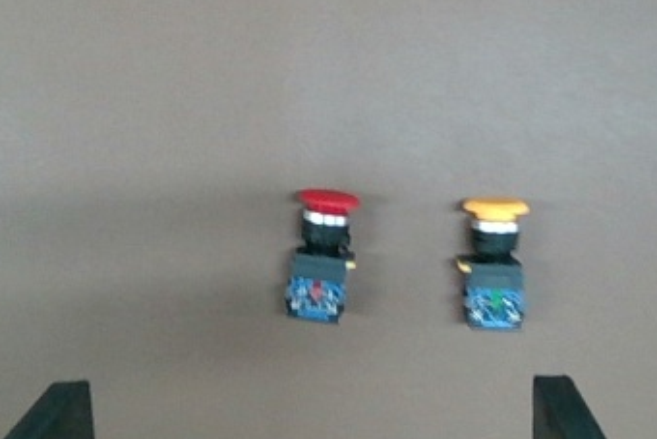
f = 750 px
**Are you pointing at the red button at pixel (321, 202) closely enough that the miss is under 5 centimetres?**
yes

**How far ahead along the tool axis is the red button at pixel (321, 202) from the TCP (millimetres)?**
287 millimetres

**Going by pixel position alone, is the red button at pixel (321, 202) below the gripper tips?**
no

